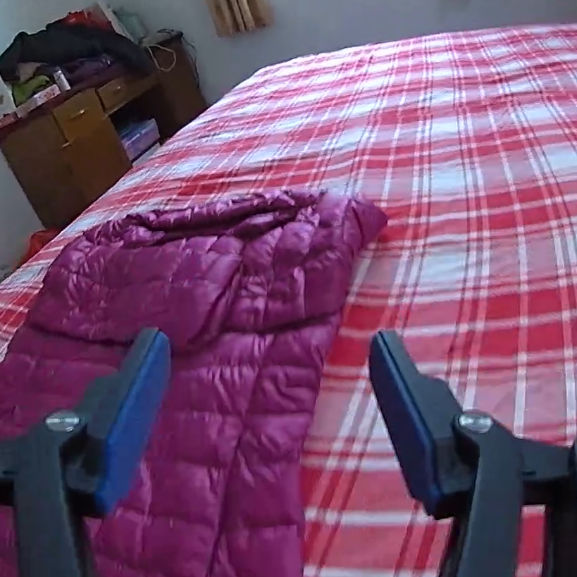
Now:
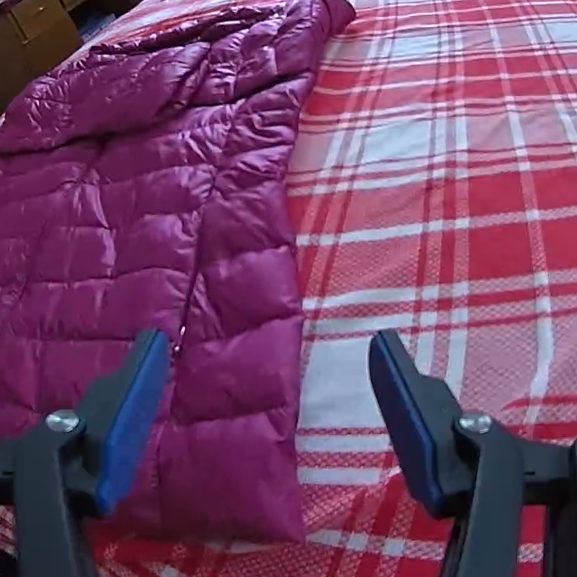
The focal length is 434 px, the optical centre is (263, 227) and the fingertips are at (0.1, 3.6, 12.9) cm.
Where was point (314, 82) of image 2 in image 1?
[339, 323]
